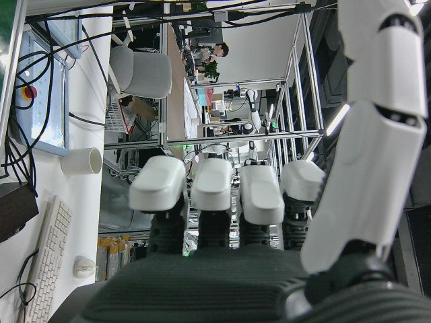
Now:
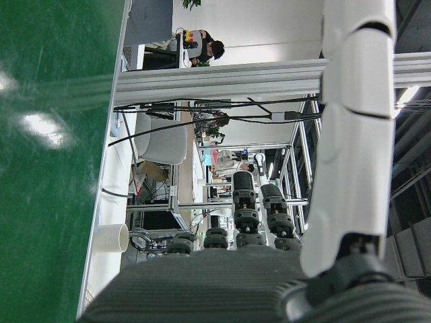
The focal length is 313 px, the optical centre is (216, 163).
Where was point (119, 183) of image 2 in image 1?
[93, 111]
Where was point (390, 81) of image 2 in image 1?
moved
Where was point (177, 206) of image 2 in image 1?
[166, 142]
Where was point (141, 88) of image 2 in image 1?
out of view
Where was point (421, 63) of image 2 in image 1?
out of view
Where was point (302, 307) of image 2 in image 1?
on the gripper
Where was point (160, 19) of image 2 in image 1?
out of view
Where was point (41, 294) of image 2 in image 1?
out of view
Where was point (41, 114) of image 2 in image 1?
out of view
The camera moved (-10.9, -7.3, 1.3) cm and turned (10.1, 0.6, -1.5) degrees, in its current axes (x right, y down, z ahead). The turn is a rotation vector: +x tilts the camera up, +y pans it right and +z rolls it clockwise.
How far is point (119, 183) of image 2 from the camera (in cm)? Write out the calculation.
Same point in image 1: (93, 111)
Lens distortion: small
Without the rotation = (93, 111) rotated by (-10.1, -0.6, 1.5) degrees = (92, 163)
Parallax in x = 92 - 119 = -27 px
Pixels from centre = 92 - 216 = -124 px
Depth = (focal length · move right - pixels from centre · move ahead) / parallax = (313 · (-10.9) - (-124) · 1.3) / (-27) = (-3411.7 - (-161.2)) / (-27) = -3250.5 / (-27) = 120.4 cm
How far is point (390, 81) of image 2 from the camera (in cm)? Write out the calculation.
Same point in image 1: it moved, so can't triangulate
Depth by eye ≈ 8.8 cm
